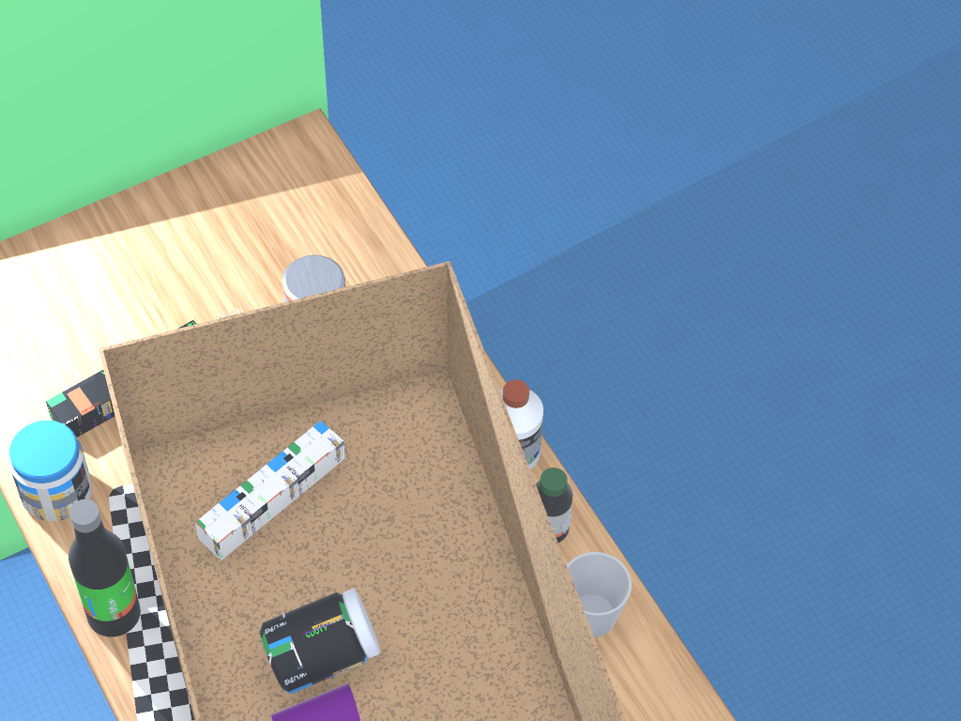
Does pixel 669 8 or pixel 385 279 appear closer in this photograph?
pixel 385 279

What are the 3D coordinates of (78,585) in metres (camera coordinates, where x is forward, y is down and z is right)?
(2.238, 0.241, -0.431)

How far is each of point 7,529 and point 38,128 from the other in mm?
849

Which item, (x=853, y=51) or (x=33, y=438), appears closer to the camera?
(x=33, y=438)

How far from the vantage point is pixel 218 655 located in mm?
2310

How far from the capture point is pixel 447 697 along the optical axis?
2.286 meters

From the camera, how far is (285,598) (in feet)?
7.709

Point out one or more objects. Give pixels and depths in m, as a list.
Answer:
- cup [601,589]: 2.346 m
- box [270,490]: 2.378 m

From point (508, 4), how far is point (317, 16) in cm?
127.2

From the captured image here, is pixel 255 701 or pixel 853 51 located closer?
pixel 255 701

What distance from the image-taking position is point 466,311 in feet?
7.563

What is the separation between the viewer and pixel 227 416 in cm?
245.2

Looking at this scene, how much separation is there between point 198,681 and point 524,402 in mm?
474

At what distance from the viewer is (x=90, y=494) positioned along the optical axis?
2.414 meters

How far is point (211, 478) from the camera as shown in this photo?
2.434m

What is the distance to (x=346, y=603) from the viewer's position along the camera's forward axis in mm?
2243

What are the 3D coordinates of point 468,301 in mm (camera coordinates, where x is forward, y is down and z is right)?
(3465, -97, -19)

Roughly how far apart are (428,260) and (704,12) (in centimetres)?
75.4
